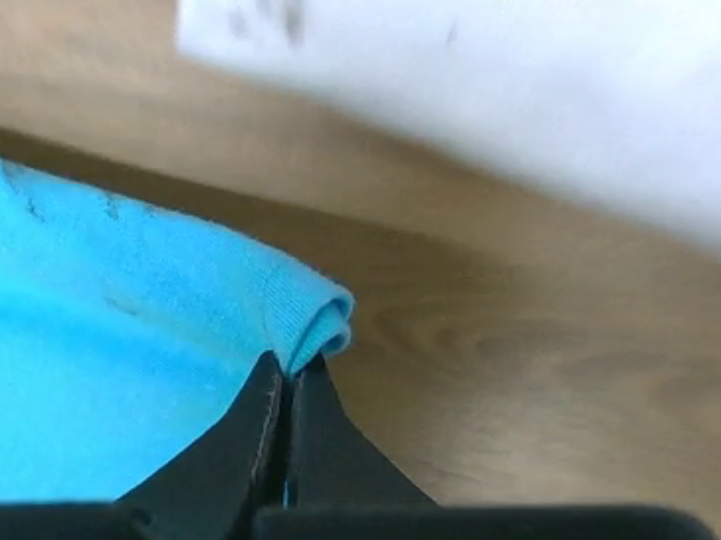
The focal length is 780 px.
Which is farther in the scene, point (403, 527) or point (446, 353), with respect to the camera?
point (446, 353)

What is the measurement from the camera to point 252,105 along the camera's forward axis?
0.680 ft

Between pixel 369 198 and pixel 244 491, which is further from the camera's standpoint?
pixel 369 198

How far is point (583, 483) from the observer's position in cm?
21.3

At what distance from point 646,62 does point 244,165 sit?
0.108 m

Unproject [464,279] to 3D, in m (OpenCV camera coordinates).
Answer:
(0.027, 0.003, 0.207)

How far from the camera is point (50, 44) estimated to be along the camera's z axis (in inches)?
8.34

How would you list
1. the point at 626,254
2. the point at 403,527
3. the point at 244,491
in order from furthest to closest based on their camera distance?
the point at 626,254 > the point at 244,491 > the point at 403,527

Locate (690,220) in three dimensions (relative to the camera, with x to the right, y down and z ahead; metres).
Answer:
(0.064, -0.010, 0.153)

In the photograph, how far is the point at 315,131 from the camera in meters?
0.206

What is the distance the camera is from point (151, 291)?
20.3 cm

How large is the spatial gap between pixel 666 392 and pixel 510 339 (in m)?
0.042

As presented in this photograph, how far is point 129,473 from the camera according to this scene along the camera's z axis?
22.4cm

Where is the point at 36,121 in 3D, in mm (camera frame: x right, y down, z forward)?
(-92, -42, 216)

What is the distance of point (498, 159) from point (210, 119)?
0.086 metres

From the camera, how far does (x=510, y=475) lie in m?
0.215

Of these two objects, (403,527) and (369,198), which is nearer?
(403,527)

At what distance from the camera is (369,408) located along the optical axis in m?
0.218

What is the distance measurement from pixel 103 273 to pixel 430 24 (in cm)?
11.1

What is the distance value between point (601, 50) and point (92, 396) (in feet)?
0.537

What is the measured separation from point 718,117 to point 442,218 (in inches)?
3.06

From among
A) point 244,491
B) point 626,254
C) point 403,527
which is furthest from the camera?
point 626,254

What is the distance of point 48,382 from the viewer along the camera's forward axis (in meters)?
0.223
